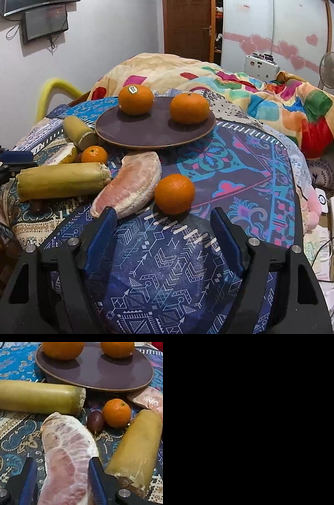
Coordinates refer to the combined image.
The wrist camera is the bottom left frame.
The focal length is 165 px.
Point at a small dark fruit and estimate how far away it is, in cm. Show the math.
Position in the image: (95, 420)
Edge pixels: (95, 411), (95, 434)
Span in the image = 434 − 411 = 23 px
Physical span ≈ 2.5 cm
Distance from the camera = focal length × physical span ÷ span in the image = 165 × 2.5 ÷ 23 = 17.9 cm
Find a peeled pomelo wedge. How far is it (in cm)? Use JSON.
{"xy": [67, 470], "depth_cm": 12.2}
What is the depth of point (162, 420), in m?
0.17
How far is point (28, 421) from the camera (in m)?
0.18
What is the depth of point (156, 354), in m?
0.32
